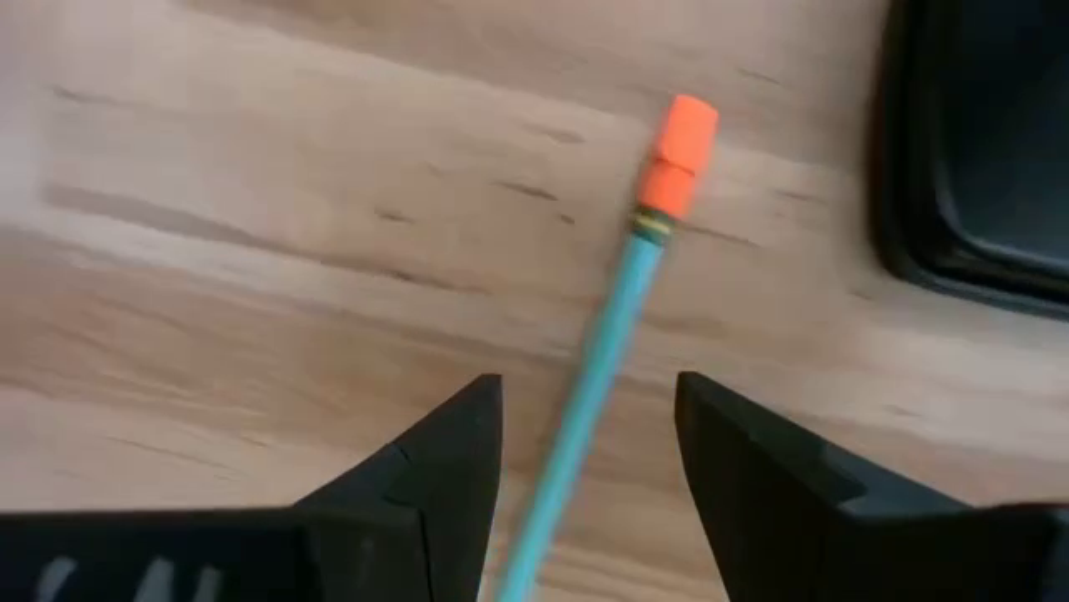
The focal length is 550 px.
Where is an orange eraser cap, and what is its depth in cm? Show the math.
Position in the image: (689, 131)
Opposite edges: (658, 208), (703, 100)
Size in pixels = sqrt((703 - 658)**2 + (208 - 100)**2) = 117 px
Physical size ~ 2.5 cm
Distance = focal length * physical size / size in pixels = 550 * 2.5 / 117 = 11.8 cm
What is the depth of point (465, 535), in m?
0.075
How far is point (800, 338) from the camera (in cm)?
12.9
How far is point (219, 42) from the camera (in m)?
0.114
